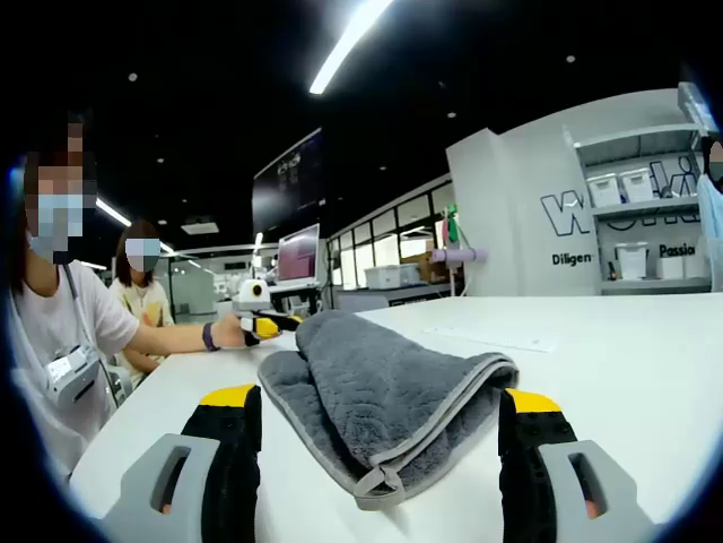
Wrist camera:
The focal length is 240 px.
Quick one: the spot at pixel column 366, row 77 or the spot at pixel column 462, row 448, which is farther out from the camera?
spot at pixel column 366, row 77
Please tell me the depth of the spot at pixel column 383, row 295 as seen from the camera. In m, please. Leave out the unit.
2.40
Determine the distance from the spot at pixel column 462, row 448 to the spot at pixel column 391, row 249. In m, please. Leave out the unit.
5.10
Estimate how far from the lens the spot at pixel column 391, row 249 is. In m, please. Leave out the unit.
5.15
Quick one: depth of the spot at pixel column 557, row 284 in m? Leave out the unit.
2.01
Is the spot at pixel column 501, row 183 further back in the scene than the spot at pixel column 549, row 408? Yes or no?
Yes.
